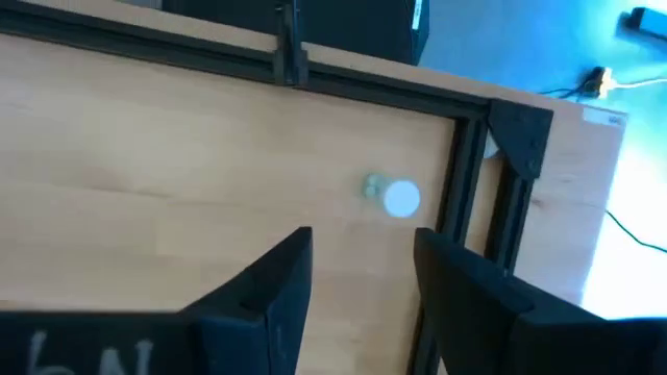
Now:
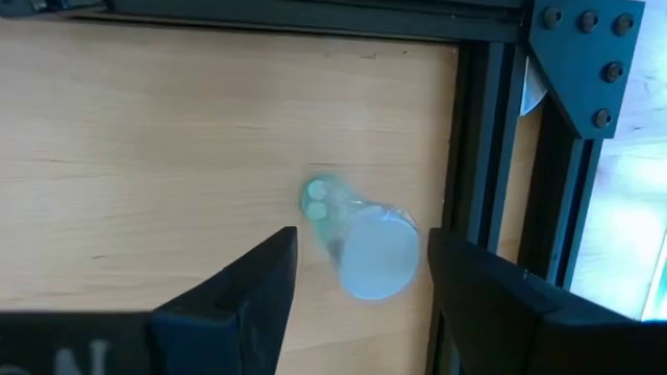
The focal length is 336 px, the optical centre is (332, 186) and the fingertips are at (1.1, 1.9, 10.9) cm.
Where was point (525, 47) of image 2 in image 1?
[487, 124]
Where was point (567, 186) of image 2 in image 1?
[512, 204]
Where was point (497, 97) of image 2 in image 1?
[471, 146]
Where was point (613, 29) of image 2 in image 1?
[536, 122]
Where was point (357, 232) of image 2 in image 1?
[392, 192]
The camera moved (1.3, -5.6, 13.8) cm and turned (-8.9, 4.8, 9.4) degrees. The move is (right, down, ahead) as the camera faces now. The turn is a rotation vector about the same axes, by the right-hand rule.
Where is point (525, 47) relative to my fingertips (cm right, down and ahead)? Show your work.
In image 1: (487, 124)
Lens distortion: small
Corrected for the turn = (487, 124) rotated by (8.9, -4.8, -9.4) degrees = (444, 48)
Disparity in x = 444 - 525 = -81 px
Pixels from centre = 444 - 332 = 112 px
Depth = (focal length · move right - pixels from centre · move ahead) / disparity = (336 · 1.3 - 112 · 13.8) / (-81) = (436.8 - 1545.6) / (-81) = -1108.8 / (-81) = 13.7 cm
Right of the camera = (x - centre x) · depth / focal length = (525 - 332) · 13.7 / 336 = 7.9 cm
Down from the camera = (y - centre y) · depth / focal length = (47 - 186) · 13.7 / 336 = -5.7 cm
From the fingertips = (right, down, depth) - fingertips = (7.9, -5.7, 13.7) - (1.1, 1.9, 10.9) = (6.8, -7.6, 2.8) cm
Between the fingers? no
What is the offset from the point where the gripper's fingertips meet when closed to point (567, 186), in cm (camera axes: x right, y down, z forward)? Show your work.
In image 1: (512, 204)
Lens distortion: small
Corrected for the turn = (512, 204) rotated by (8.9, -4.8, -9.4) degrees = (475, 126)
Disparity in x = 475 - 567 = -92 px
Pixels from centre = 475 - 332 = 143 px
Depth = (focal length · move right - pixels from centre · move ahead) / disparity = (336 · 1.3 - 143 · 13.8) / (-92) = (436.8 - 1973.4) / (-92) = -1536.6 / (-92) = 16.7 cm
Right of the camera ≈ 11.9 cm
Down from the camera ≈ 0.0 cm
From the fingertips = (right, down, depth) - fingertips = (11.9, 0.0, 16.7) - (1.1, 1.9, 10.9) = (10.8, -1.9, 5.8) cm
Between the fingers? no
